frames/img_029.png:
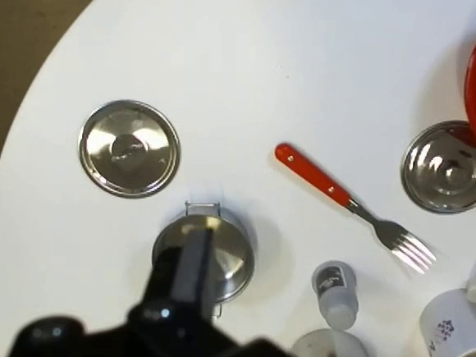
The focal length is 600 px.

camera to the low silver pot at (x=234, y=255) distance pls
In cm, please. 59.4 cm
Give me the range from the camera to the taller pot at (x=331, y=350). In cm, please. 61.7 cm
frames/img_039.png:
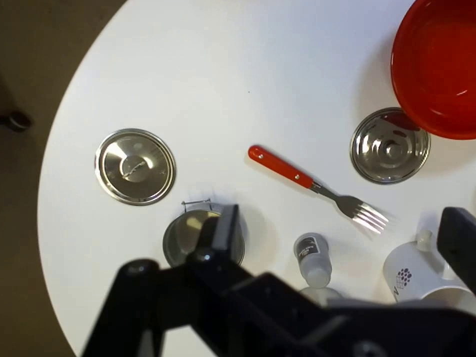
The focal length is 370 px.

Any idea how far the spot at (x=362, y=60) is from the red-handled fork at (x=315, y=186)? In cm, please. 15.5 cm
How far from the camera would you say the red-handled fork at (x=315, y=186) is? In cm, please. 44.6 cm
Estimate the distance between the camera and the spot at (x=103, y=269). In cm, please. 53.0 cm
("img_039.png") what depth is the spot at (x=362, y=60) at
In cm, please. 40.4 cm
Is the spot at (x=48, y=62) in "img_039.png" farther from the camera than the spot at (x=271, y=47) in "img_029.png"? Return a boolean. True
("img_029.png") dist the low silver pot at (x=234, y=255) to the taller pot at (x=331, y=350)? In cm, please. 14.5 cm
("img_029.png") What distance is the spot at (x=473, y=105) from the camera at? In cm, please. 49.9 cm
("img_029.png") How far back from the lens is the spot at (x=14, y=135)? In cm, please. 60.8 cm
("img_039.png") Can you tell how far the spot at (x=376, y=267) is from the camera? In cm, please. 48.2 cm
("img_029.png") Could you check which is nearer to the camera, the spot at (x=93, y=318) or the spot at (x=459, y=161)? The spot at (x=459, y=161)
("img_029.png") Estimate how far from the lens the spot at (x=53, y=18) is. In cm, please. 139.4 cm
